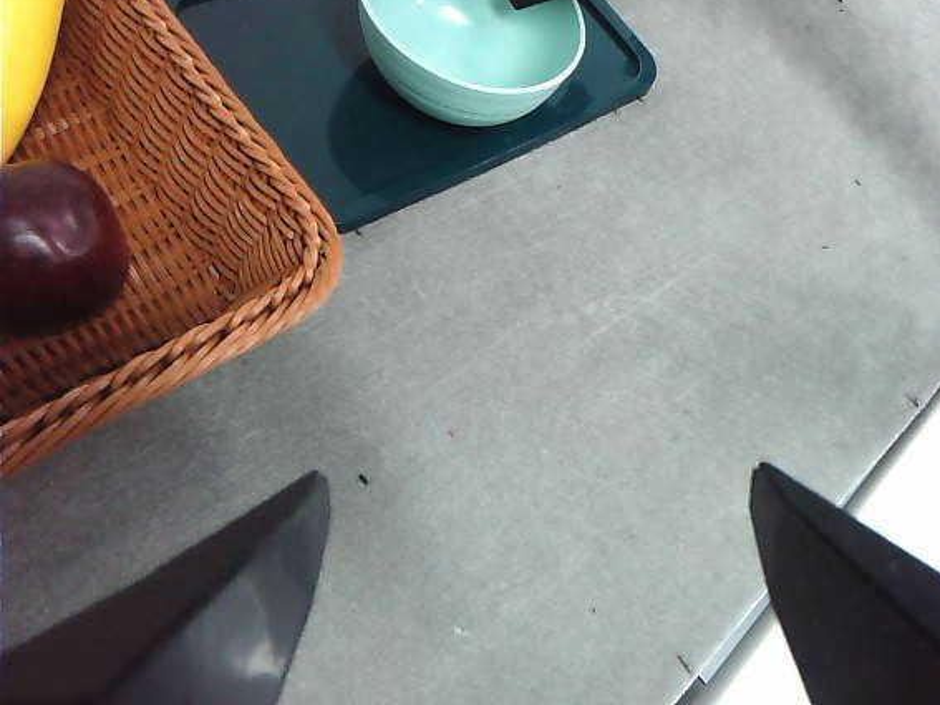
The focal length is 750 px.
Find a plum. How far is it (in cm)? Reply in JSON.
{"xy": [58, 246], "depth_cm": 25.3}
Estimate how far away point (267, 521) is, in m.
0.10
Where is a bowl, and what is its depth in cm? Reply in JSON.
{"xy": [465, 17], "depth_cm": 44.7}
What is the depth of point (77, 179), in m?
0.26
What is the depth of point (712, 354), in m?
0.41
